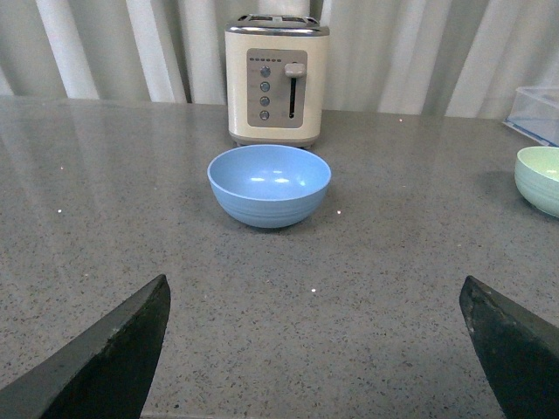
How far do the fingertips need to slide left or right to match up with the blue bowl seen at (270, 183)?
About 0.8 inches left, I think.
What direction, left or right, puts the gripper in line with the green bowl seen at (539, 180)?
I'm going with right.
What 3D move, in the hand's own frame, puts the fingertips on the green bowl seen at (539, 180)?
Shift 11.5 inches right, 3.8 inches down and 11.3 inches forward.
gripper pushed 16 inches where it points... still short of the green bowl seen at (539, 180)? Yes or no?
no
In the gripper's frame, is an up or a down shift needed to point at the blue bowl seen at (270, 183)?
For pointing at the blue bowl seen at (270, 183), the required vertical shift in the tool frame is down.
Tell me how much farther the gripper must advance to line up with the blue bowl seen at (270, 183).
12.6 inches.
